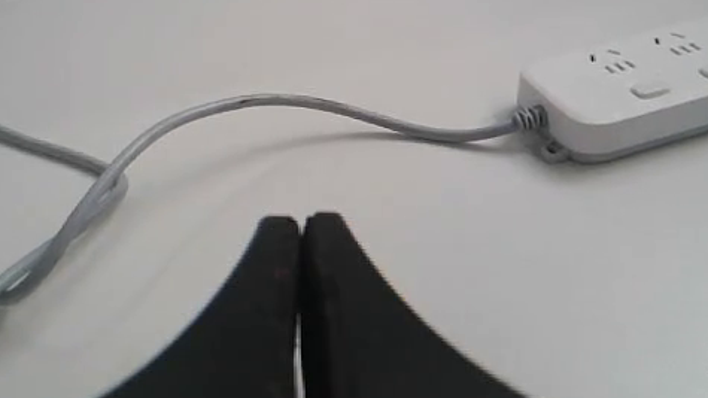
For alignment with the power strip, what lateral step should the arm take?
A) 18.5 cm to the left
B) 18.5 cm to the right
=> B
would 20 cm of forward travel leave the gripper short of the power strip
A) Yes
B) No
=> A
